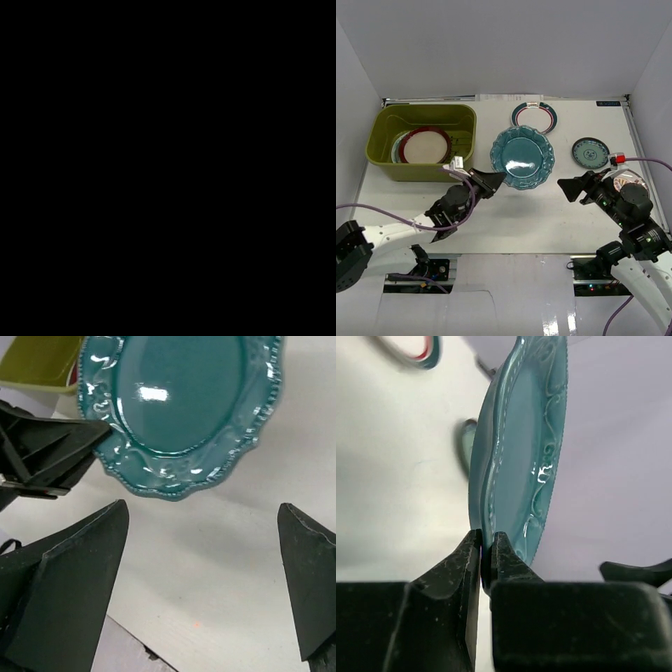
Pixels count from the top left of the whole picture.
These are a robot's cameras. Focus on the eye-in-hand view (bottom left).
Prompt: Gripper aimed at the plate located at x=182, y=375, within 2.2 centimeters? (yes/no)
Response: no

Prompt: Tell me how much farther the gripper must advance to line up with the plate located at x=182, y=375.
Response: 14.5 centimeters

